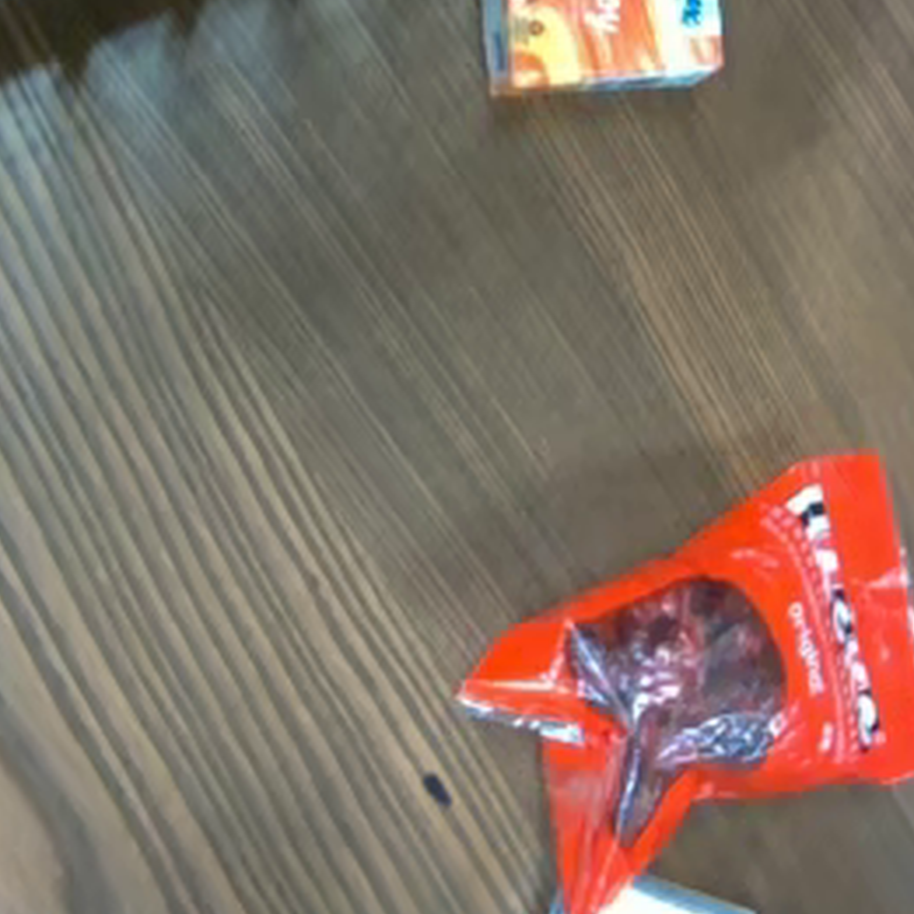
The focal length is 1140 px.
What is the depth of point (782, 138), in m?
0.40
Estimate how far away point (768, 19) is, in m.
0.40
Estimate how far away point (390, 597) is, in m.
0.37
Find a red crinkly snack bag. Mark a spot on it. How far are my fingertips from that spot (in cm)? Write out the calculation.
Where the fingertips would meet: at (397, 763), depth ≈ 9.5 cm
Red crinkly snack bag: at (716, 684), depth ≈ 34.6 cm
Ahead = object depth - fingertip depth = 34.6 - 9.5 = 25.1 cm
Right of the fingertips ≈ 9.5 cm
Down from the fingertips ≈ 6.5 cm
Straight-line distance = sqrt(ahead^2 + right^2 + down^2) = sqrt(25.1^2 + 9.5^2 + 6.5^2) = 27.6 cm
